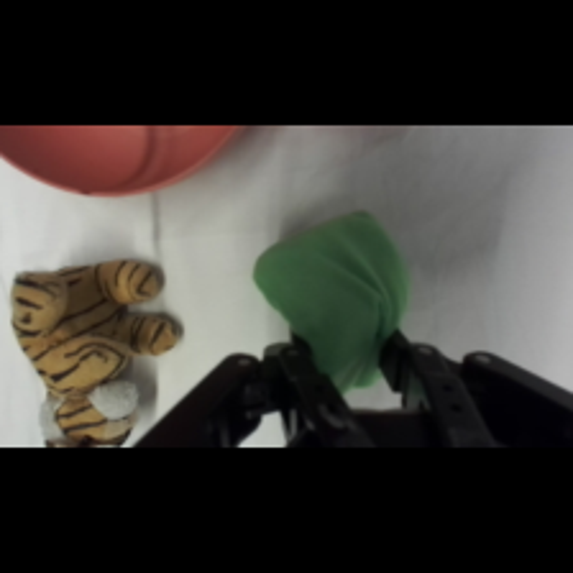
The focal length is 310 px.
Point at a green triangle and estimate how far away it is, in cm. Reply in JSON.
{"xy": [338, 300], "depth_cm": 13.9}
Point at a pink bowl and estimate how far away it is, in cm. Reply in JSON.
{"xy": [108, 157], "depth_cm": 18.6}
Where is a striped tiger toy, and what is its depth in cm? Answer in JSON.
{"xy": [90, 336], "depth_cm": 18.2}
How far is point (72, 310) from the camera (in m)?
0.192
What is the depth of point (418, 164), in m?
0.190
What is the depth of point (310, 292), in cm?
14.1
